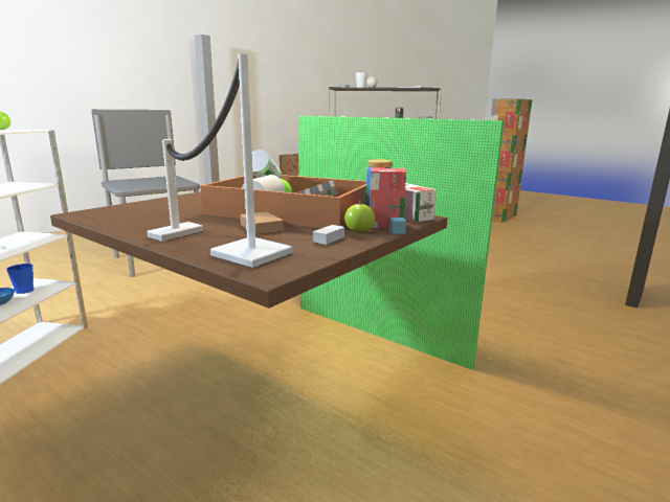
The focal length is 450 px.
Input: the bottle at <264, 164> or the box at <386, 195> nearer to camera
Output: That would be the box.
Input: camera to the spot at pixel <246, 129> distance pls
A rough figure will do.
Output: That's 76 centimetres.
Input: In this picture, how far from the camera is the spot at pixel <261, 168>? A rough figure will do.
Output: Looks like 119 centimetres.
